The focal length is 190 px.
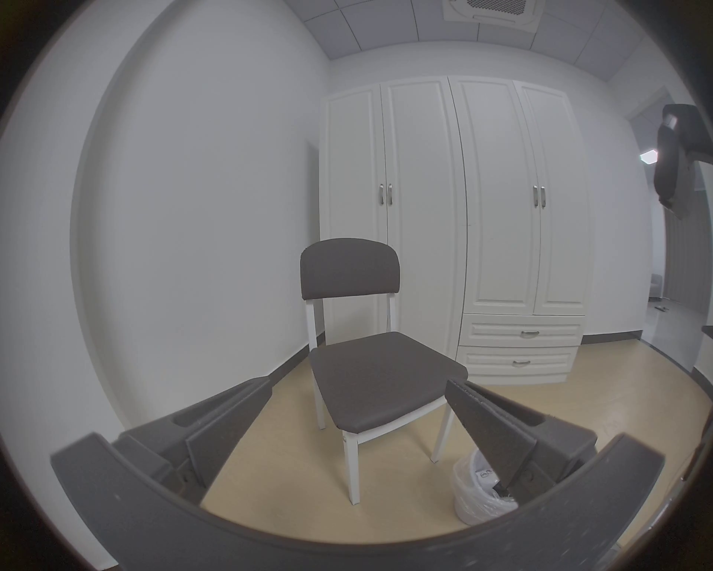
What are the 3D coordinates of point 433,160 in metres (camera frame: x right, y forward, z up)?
(0.389, 0.818, 0.634)

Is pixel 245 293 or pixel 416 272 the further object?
pixel 416 272

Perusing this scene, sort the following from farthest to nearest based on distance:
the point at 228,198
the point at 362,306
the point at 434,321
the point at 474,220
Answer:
the point at 362,306
the point at 434,321
the point at 474,220
the point at 228,198

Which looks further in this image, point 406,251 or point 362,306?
point 362,306

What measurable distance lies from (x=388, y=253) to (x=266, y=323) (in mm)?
748

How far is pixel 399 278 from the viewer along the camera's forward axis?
76.3 cm

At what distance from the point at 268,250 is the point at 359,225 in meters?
0.512

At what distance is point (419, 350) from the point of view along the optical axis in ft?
1.966

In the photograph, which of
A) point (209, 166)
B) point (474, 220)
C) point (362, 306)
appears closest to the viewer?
point (209, 166)

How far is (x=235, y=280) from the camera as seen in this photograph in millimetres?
795

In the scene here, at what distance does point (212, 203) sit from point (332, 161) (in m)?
0.683

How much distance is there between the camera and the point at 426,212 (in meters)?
0.885

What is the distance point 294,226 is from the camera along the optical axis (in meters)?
1.171

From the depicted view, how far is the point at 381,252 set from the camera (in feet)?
2.365

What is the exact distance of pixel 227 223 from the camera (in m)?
0.724

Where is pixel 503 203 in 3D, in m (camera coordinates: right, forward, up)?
(0.717, 0.748, 0.403)

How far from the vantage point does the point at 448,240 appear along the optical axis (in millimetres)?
875

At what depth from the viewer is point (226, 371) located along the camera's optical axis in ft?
2.400

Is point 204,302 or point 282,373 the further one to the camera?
point 282,373

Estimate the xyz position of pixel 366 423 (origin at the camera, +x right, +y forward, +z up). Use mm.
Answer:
(20, 323, -263)

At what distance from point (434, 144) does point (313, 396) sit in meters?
1.476

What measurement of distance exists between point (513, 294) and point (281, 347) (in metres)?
1.330

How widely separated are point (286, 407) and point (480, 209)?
138.8 cm
